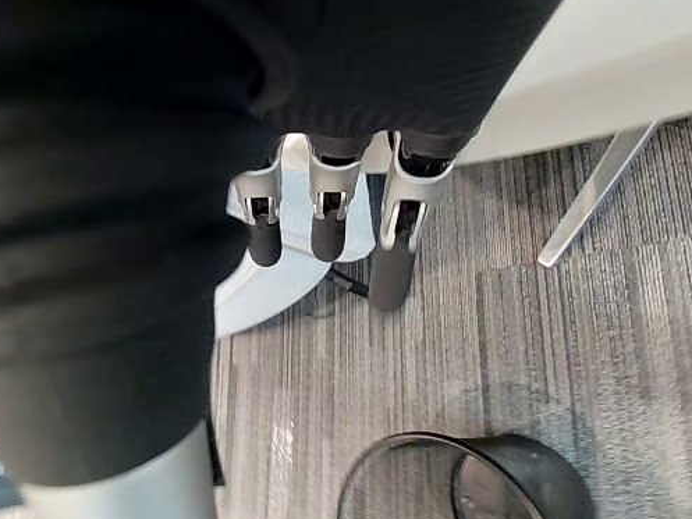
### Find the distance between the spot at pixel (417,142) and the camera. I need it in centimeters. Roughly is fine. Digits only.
11

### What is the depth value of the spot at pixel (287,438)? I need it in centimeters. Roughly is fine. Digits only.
81

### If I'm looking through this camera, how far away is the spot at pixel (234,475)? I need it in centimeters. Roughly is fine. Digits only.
88

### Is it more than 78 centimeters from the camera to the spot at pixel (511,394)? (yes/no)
No

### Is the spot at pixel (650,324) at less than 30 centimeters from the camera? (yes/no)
No

